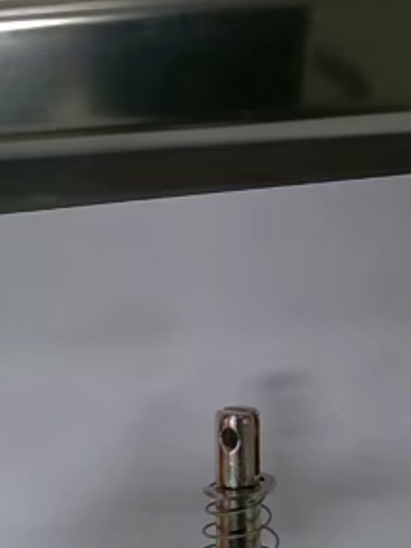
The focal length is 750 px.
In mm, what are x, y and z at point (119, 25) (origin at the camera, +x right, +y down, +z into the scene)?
(-8, -23, 71)

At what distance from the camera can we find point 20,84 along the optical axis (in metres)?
0.072

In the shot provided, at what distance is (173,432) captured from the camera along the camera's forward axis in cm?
11.2

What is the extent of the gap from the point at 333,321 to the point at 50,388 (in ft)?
0.136

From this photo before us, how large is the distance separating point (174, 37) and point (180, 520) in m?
0.077

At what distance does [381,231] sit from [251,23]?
43 mm

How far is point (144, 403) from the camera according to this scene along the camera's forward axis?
11.0cm

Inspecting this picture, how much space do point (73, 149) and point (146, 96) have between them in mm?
10

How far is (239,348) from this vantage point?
0.108 meters

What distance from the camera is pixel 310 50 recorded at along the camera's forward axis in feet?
0.232

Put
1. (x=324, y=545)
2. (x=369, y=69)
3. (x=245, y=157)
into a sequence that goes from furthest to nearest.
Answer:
(x=324, y=545) → (x=245, y=157) → (x=369, y=69)

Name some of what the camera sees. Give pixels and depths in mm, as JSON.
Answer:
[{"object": "tray", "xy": [262, 69], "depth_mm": 71}]

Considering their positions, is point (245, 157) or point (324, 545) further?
point (324, 545)

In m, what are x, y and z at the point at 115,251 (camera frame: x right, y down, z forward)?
(-0.012, -0.003, 0.102)

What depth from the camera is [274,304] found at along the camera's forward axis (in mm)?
106

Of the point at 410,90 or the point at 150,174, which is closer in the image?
the point at 410,90

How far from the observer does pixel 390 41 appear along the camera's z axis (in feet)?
0.230

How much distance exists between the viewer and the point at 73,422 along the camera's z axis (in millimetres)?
111
